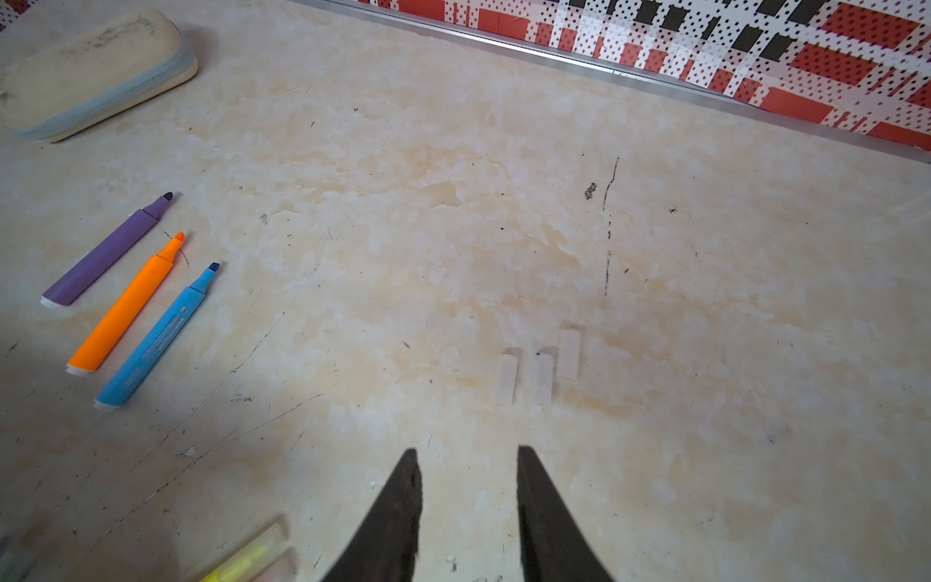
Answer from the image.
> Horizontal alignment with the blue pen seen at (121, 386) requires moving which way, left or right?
left
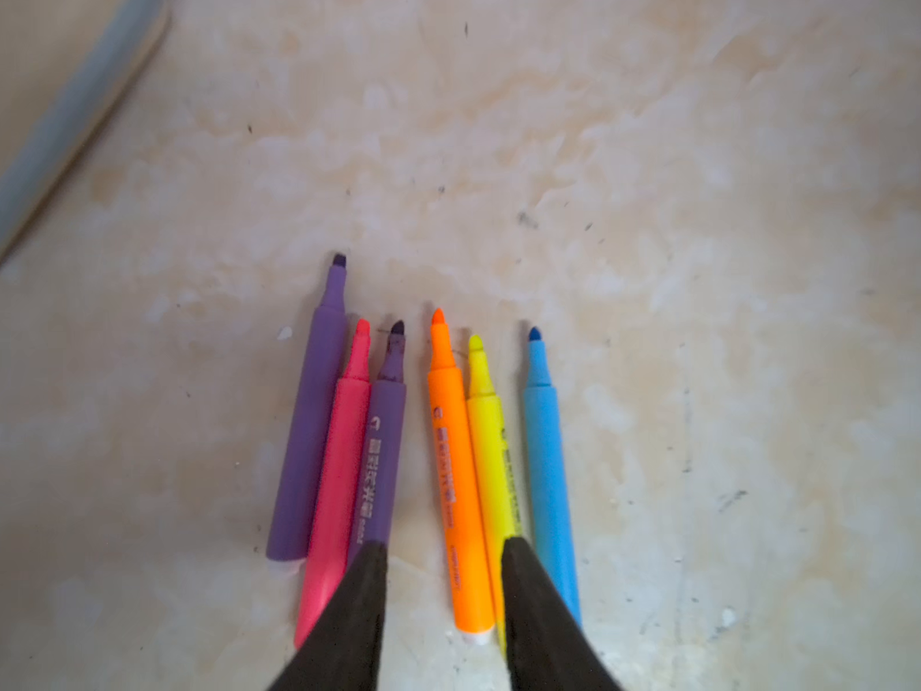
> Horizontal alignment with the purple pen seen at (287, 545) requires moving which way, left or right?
left
